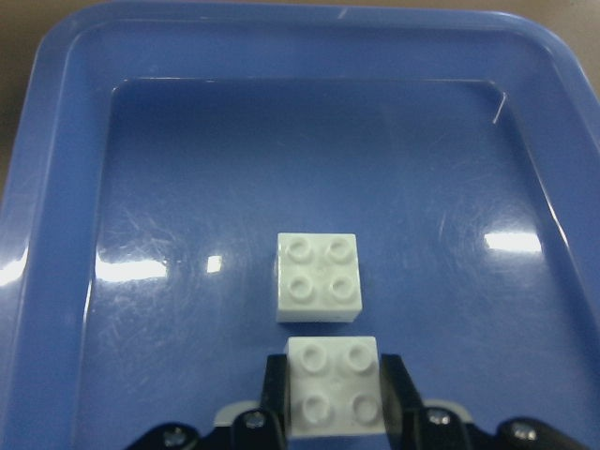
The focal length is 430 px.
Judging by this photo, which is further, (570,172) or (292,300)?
(570,172)

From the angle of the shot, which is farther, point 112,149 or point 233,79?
point 233,79

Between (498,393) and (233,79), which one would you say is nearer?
(498,393)

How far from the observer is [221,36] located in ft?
0.712

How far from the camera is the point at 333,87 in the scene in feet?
0.786

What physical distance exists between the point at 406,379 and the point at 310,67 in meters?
0.170

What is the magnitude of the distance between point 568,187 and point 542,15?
153mm

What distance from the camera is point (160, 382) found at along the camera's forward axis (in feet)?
0.535

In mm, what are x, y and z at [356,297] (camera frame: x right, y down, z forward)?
(20, 29, 165)

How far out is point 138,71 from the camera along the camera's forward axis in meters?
0.224

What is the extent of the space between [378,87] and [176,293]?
0.155 m

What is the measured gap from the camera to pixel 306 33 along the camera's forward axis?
0.221 meters

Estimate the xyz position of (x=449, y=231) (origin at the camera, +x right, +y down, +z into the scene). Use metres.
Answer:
(0.069, 0.004, 0.206)

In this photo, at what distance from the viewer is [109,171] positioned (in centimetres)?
20.2

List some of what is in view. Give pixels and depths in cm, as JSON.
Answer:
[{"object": "held block", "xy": [333, 398], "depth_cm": 14.3}, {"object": "free block", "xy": [319, 276], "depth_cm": 16.7}]

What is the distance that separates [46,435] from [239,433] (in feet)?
0.277

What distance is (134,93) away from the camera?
0.223 m

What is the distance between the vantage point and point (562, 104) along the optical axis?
8.64 inches
